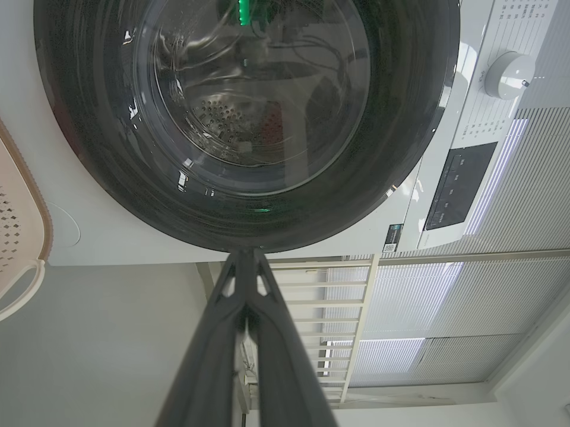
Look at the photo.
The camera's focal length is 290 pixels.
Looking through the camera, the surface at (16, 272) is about 36.8 centimetres away.
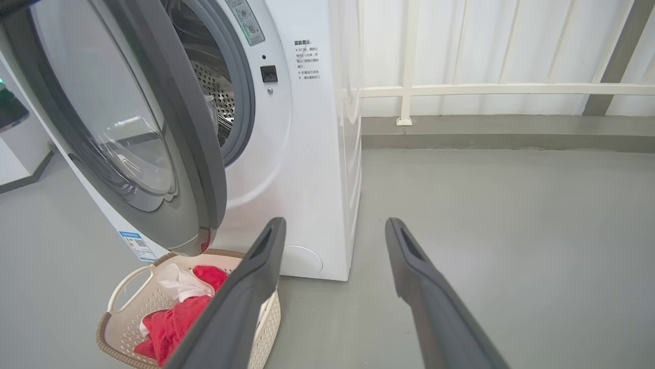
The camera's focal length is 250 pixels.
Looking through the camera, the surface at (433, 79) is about 121.5 centimetres away.
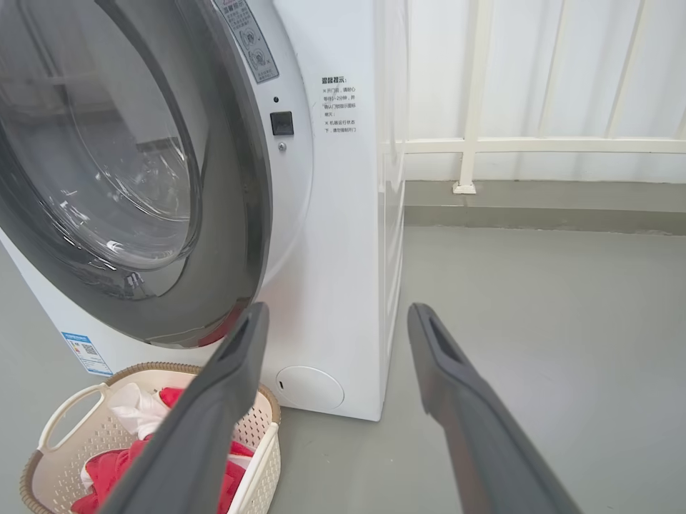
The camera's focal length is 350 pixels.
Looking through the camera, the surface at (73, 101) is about 42.3 centimetres away.
